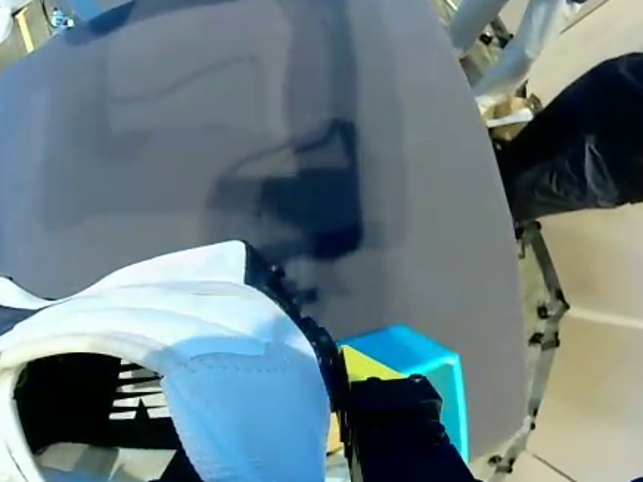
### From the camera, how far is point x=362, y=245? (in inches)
16 in

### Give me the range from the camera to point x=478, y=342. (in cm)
43 cm

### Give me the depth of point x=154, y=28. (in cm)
37 cm

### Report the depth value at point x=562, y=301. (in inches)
50 in

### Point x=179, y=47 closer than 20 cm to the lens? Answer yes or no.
No

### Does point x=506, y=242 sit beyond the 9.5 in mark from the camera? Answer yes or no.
Yes

